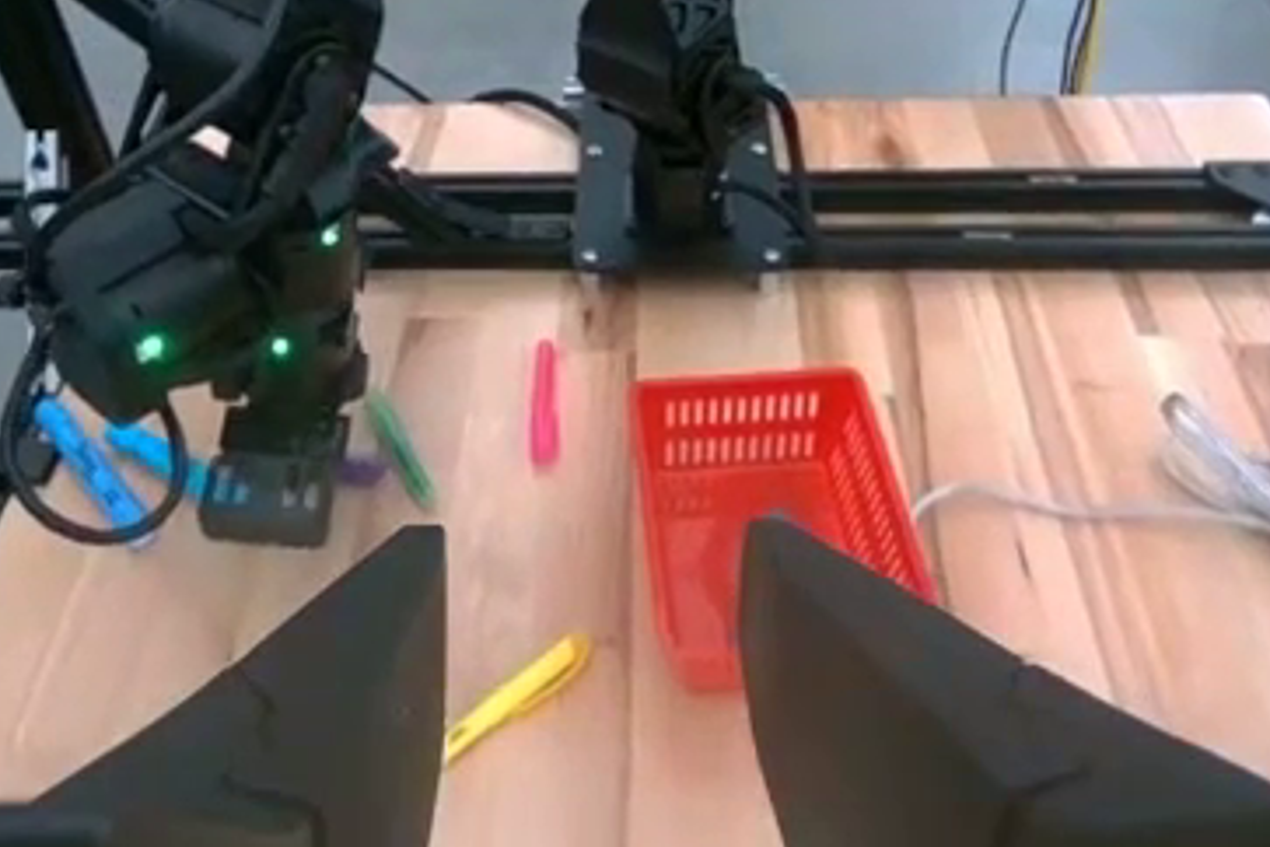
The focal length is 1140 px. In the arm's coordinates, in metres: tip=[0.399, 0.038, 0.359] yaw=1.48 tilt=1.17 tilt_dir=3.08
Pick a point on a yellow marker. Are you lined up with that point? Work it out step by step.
Yellow marker: pixel (547, 677)
Where the gripper would land if lowered vertically: below the picture
Offset right in the picture ~ -0.016 m
Offset up in the picture ~ 0.206 m
Picture right, in the arm's axes = (cos(yaw), sin(yaw)) = (cos(1.48), sin(1.48)) = (0.091, 0.996)
Picture up, in the arm's axes = (-sin(yaw), cos(yaw)) = (-0.996, 0.091)
Move = offset right * picture right + offset up * picture up = -0.016 * (0.091, 0.996) + 0.206 * (-0.996, 0.091) = (-0.207, 0.003) m
Goal = tip + move = (0.399, 0.038) + (-0.207, 0.003) = (0.192, 0.041) m
Distance to move = sqrt((-0.207)**2 + 0.003**2) = 0.207 m
Lined up (within 0.02 m)? 0.207 >= 0.02, so no
